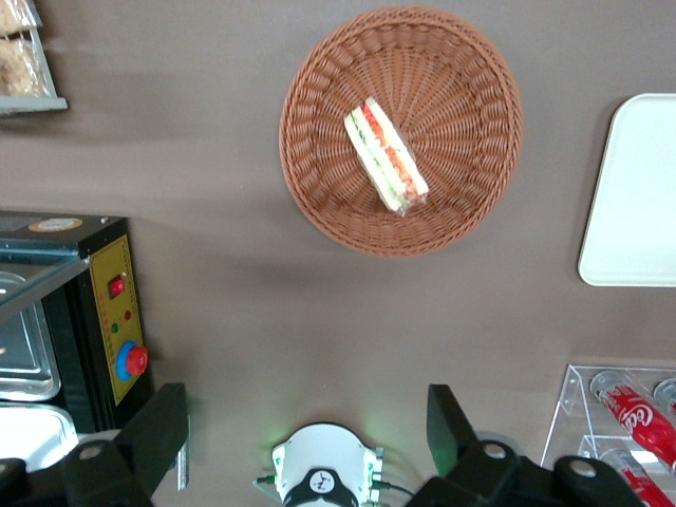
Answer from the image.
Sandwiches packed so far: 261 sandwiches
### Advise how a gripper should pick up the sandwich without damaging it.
Grip it gently by the sides, without squeezing.

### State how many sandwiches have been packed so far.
261 sandwiches

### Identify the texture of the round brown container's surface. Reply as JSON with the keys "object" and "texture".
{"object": "round brown container", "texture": "woven wicker"}

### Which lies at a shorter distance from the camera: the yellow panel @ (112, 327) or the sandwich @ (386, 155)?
The sandwich.

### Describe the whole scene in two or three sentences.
A grey-brown surface is seen from above, with a round wicker basket holding a wrapped sandwich near the top and a white tray at the right edge. A black machine with a yellow control panel sits on the left, and red-labelled bottles lie in a clear container at the lower right. Black gripper parts and a white robot base show along the bottom.

